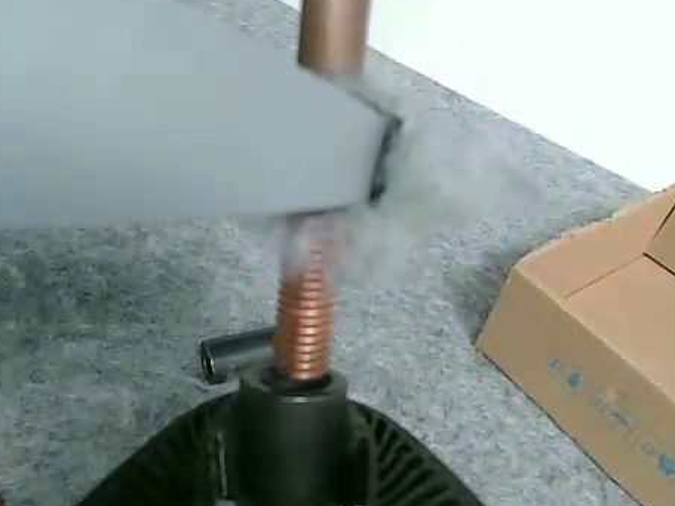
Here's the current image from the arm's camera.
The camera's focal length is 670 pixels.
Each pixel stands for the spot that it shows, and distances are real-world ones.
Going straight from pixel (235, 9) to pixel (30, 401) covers 15.1 in.
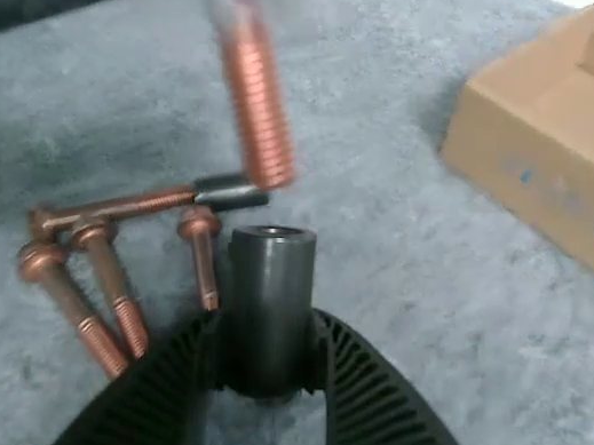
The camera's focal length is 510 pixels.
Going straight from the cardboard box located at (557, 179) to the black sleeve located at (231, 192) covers 5.7 in.
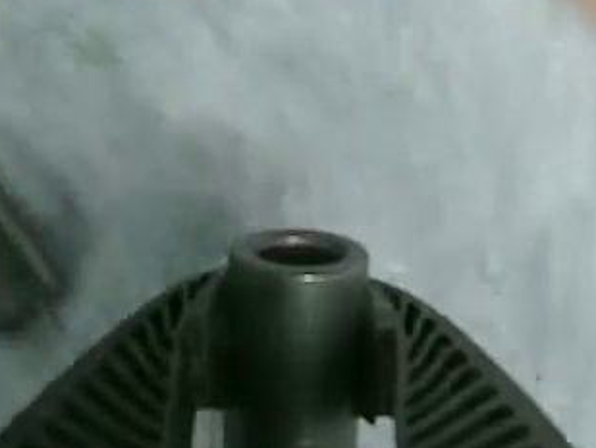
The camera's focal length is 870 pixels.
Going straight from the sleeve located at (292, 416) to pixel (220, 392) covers 0.4 in.
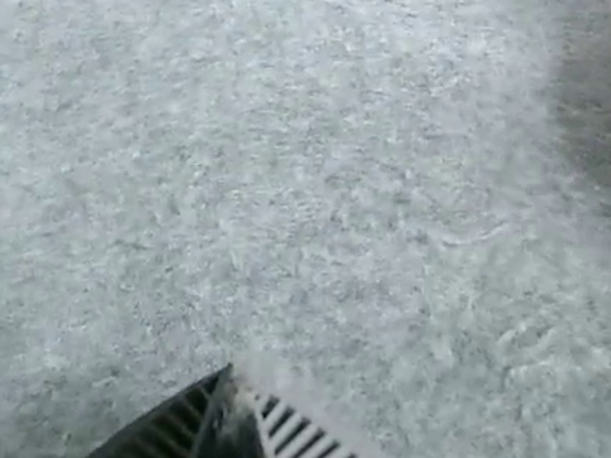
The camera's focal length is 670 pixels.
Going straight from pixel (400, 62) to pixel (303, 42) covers 1.9 in.
